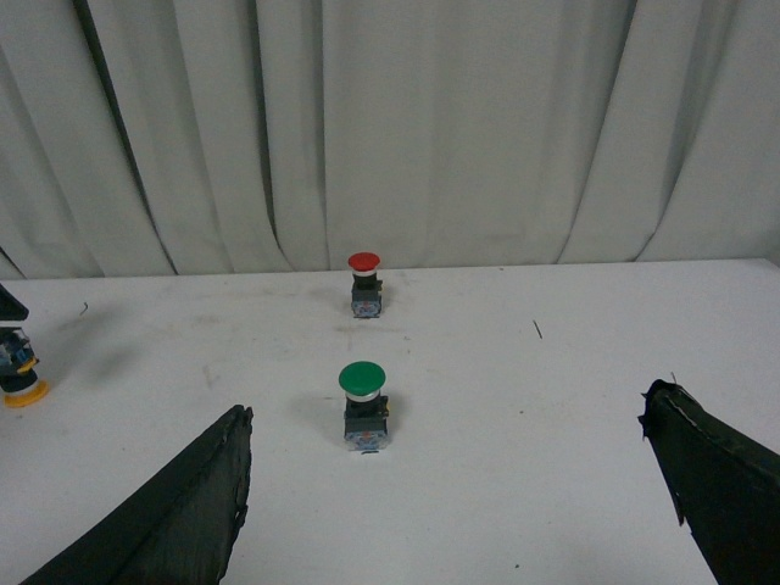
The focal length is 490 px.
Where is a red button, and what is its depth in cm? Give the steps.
Position in the image: (363, 261)
Opposite edges: (349, 262), (379, 262)
Apparent span = 379 - 349 = 30 px
Real span: about 3.6 cm
Distance from the camera = focal length * real span / apparent span = 490 * 3.6 / 30 = 58.8 cm
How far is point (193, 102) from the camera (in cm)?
57.1
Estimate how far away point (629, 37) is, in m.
0.518
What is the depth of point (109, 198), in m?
0.638
